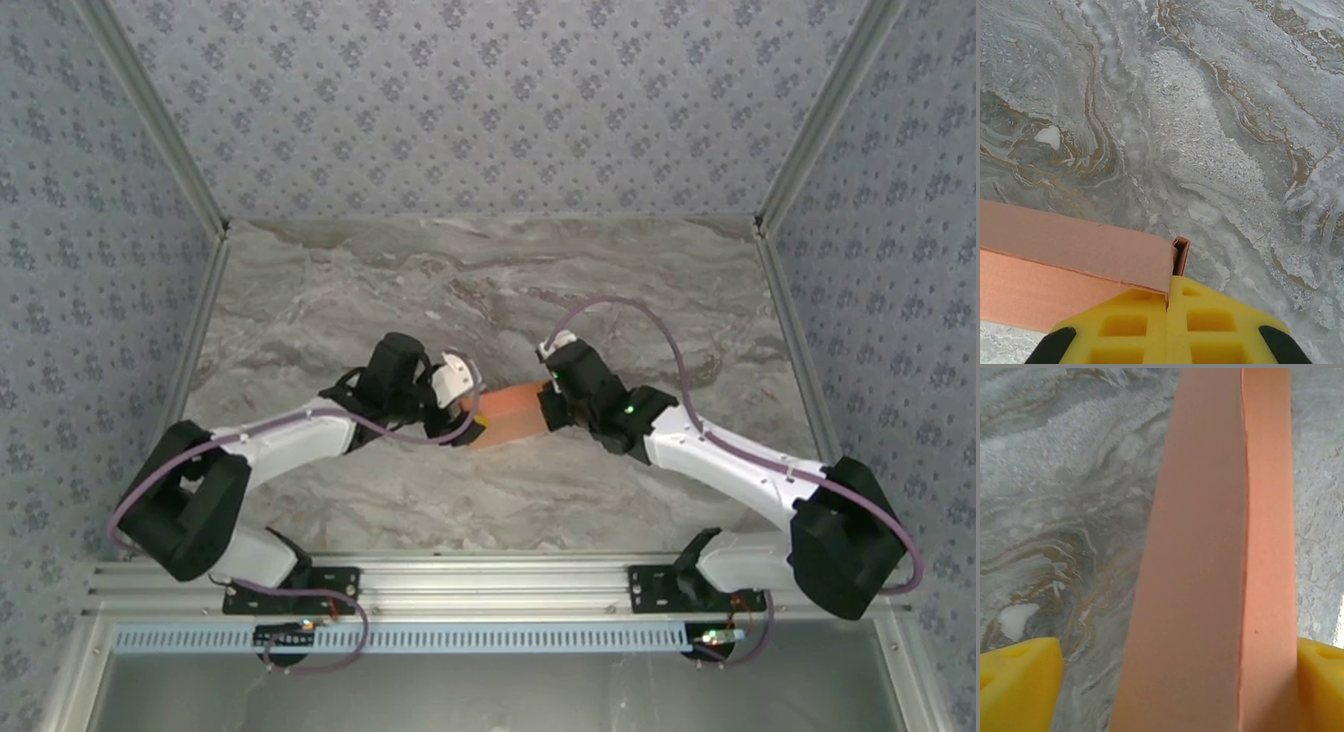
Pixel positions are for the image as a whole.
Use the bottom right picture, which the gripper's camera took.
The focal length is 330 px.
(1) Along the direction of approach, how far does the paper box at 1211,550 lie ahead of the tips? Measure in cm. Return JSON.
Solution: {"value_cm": 1.0}
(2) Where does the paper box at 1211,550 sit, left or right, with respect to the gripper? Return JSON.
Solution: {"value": "right"}
